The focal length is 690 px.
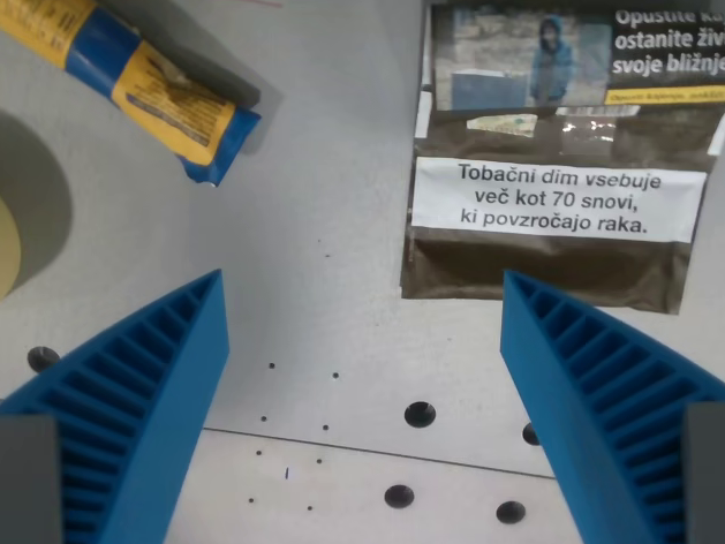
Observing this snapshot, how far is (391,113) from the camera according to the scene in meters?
0.329

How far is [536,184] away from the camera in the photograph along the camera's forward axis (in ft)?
1.114

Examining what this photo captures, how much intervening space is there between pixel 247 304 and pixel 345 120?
0.365 feet

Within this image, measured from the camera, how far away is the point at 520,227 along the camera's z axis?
1.140ft

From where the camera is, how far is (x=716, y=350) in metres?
0.379

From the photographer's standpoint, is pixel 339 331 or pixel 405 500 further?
pixel 405 500

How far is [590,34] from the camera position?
284 millimetres

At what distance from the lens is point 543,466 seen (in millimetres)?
413

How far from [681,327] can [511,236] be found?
0.359 ft

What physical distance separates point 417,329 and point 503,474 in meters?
0.112

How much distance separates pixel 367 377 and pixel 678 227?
17.9cm

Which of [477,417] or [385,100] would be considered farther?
[477,417]

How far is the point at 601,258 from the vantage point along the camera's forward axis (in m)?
0.353

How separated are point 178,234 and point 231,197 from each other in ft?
0.113

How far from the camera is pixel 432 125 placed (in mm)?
326

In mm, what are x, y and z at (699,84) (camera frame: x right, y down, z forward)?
(139, -78, 290)

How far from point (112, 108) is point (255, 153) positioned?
0.068m

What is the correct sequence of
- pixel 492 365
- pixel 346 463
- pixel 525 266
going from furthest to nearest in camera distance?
pixel 346 463, pixel 492 365, pixel 525 266

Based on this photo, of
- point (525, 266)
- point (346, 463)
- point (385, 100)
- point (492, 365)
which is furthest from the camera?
point (346, 463)

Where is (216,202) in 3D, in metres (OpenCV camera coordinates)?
(-0.073, -0.035, 0.347)

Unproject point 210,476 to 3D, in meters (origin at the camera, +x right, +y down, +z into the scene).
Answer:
(-0.091, 0.122, 0.417)

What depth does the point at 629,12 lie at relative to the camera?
0.282m

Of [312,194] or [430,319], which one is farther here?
[430,319]
